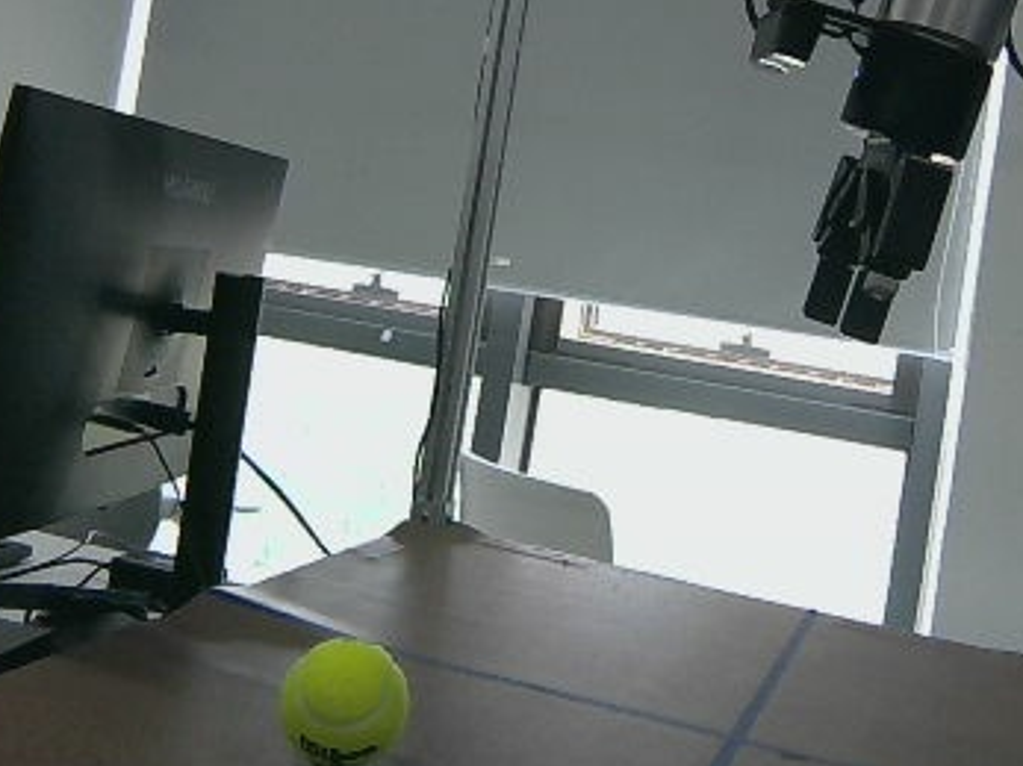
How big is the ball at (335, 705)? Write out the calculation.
Real size ≈ 6.4 cm
Endpoints: (288, 729), (401, 672)
Size in the image = √((401 - 288)² + (729 - 672)²) = 127 px
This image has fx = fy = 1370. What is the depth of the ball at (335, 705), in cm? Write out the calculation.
Depth = focal length × real size / size in the image = 1370 × 6.4 / 127 = 69.0 cm
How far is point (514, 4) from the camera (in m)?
1.382
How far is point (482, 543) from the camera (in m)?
1.295
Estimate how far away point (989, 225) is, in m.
2.373
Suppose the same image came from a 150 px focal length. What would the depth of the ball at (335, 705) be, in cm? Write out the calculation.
Depth = focal length × real size / size in the image = 150 × 6.4 / 127 = 7.6 cm
